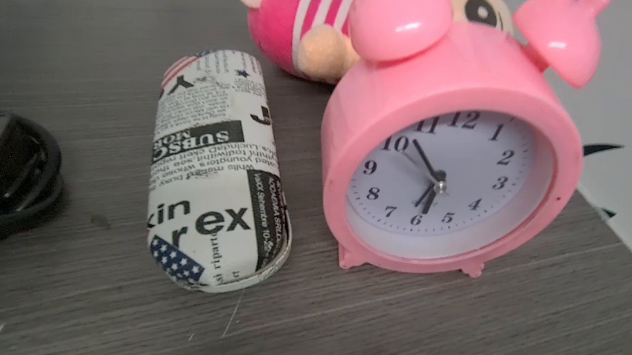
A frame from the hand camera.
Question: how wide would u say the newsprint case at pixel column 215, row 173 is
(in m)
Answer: 0.057 meters

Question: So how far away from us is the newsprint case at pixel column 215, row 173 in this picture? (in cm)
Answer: 16.5 centimeters

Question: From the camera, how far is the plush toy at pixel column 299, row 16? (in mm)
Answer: 235 millimeters

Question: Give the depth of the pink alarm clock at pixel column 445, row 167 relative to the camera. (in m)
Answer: 0.155 meters

